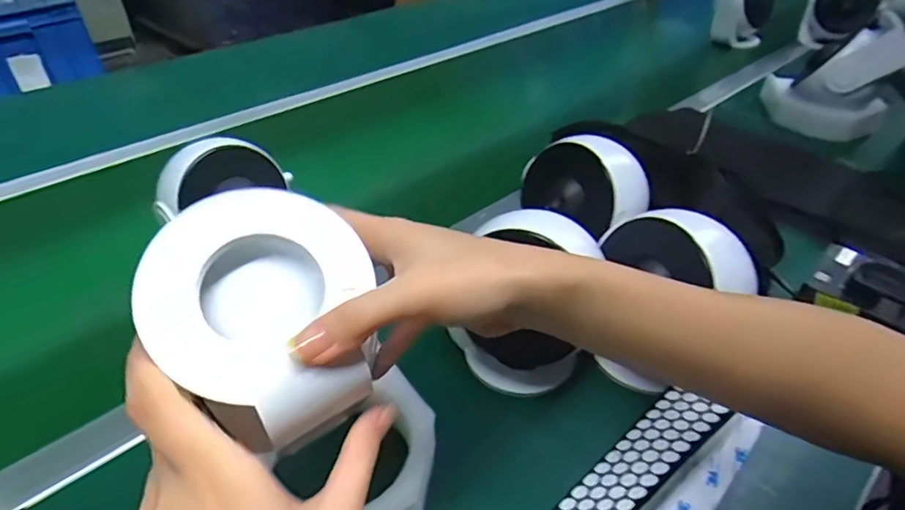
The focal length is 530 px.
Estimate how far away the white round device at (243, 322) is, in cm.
22.4
